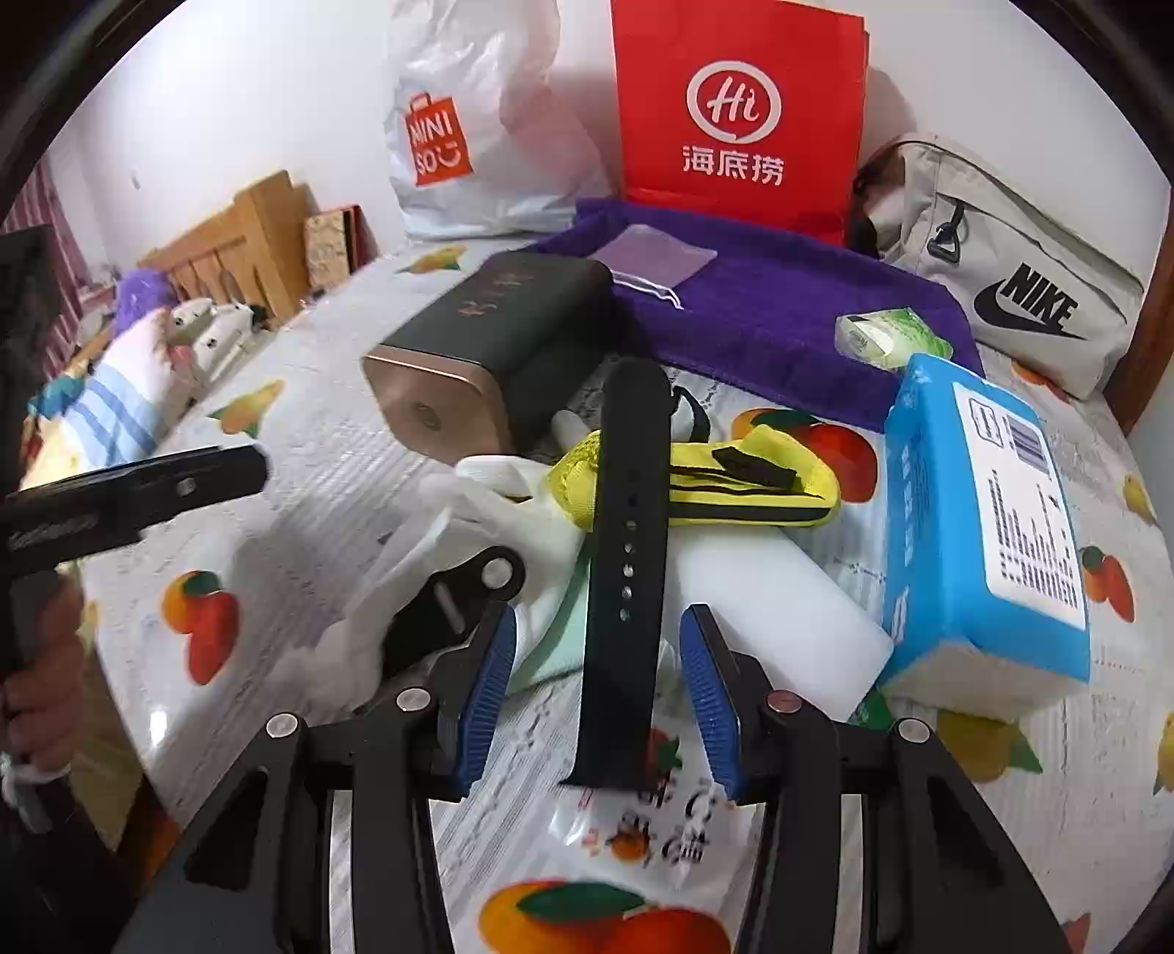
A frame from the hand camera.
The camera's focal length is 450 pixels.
In three-dimensional space, how far apart are the blue box at column 963, row 630 and the rubbery black strap at column 625, row 594? 10.4 centimeters
For a two-finger grasp, how wide is the rubbery black strap at column 625, row 594? 2.0 centimeters
From this vantage point, how far off is the rubbery black strap at column 625, row 594? 11.8 centimeters
How far off is the blue box at column 963, row 630 from whoever took this picture? 9.7 centimeters
